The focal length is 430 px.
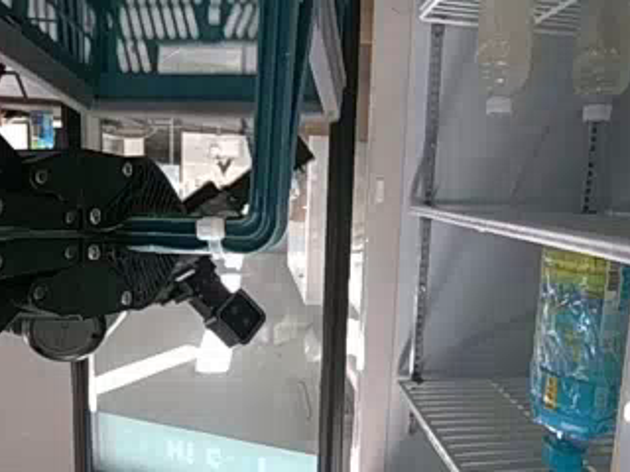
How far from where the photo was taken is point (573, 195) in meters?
0.70

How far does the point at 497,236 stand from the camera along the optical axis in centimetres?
69.5

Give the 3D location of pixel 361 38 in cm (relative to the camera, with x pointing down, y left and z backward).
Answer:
(-29.3, -6.8, -62.7)

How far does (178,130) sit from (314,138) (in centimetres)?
25.1

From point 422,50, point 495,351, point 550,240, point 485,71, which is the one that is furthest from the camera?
point 495,351

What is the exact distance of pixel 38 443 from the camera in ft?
6.59

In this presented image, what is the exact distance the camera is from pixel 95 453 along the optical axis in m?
0.84

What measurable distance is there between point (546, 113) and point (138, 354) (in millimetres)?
825

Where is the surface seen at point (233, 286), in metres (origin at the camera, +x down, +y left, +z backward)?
(0.088, 0.143, -0.744)

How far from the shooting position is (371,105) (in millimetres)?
643

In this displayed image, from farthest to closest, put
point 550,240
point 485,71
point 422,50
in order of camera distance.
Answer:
1. point 422,50
2. point 485,71
3. point 550,240

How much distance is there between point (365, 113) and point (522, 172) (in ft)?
0.90

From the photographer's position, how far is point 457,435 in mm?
547

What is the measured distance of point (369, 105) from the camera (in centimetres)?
64.3

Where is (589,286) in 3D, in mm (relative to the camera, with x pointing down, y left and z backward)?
(39, -212, -328)

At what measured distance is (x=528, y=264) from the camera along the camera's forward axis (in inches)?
28.00

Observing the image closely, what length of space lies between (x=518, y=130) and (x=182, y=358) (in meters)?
0.70

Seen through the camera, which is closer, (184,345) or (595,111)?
(595,111)

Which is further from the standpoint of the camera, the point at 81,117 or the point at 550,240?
the point at 81,117

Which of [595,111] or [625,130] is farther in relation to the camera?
[625,130]

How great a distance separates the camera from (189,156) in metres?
0.75

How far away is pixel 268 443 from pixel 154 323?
0.30 meters

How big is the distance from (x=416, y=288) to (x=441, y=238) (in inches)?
3.49
